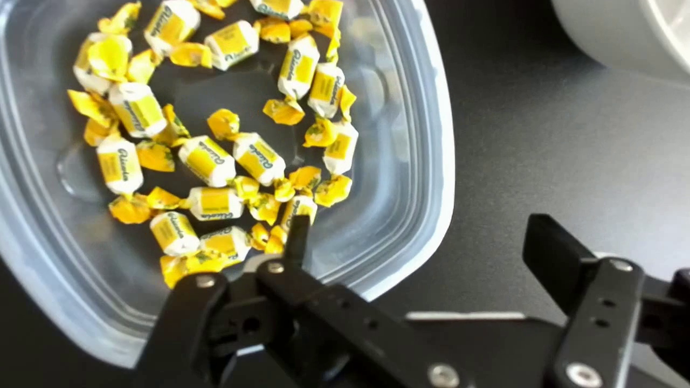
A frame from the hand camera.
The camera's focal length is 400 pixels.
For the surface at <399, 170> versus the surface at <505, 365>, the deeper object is the surface at <399, 170>.
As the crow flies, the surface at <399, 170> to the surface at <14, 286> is 19.1 cm.
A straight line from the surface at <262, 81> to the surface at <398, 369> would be 16.0 cm long.
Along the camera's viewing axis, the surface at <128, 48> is 17.1 cm out.
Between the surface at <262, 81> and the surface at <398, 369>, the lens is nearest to the surface at <398, 369>.
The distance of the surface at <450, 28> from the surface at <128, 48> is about 16.1 cm.
